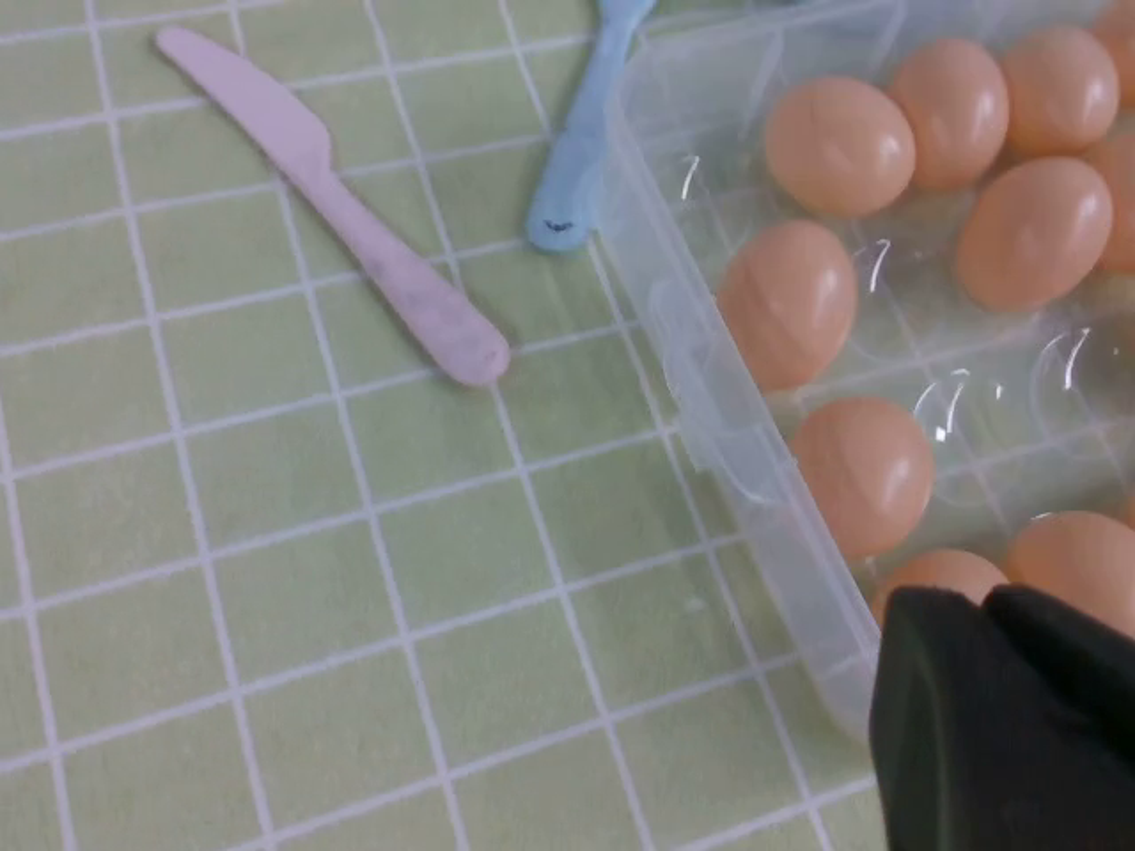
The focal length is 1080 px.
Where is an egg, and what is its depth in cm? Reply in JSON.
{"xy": [837, 137], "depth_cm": 32.8}
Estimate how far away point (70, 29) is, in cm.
36.6
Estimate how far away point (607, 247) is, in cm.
34.9
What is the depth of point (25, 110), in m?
0.350
